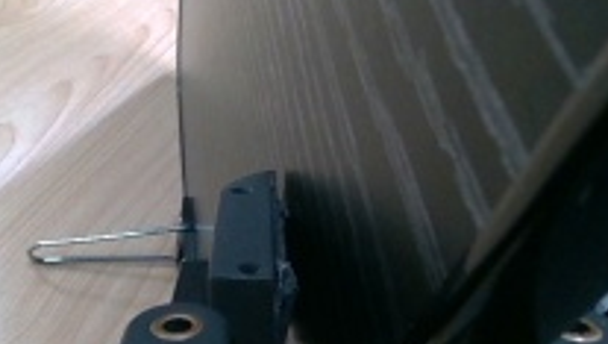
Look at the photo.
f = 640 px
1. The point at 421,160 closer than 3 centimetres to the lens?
No.
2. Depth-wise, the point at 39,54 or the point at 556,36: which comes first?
The point at 556,36.
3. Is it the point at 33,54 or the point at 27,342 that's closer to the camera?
The point at 27,342.
